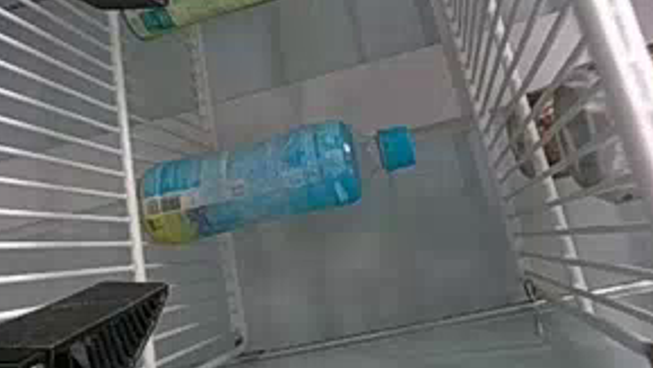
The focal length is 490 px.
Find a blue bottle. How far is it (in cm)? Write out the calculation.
Location: (292, 174)
Opposite edges: (143, 208), (411, 145)
Size in the image = sqrt((411 - 143)^2 + (208 - 145)^2) = 275 px
Actual size: about 20.0 cm
Depth = focal length * actual size / size in the image = 490 * 20.0 / 275 = 35.6 cm
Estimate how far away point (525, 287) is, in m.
0.444
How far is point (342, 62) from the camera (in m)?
0.554
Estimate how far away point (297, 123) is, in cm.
53.4
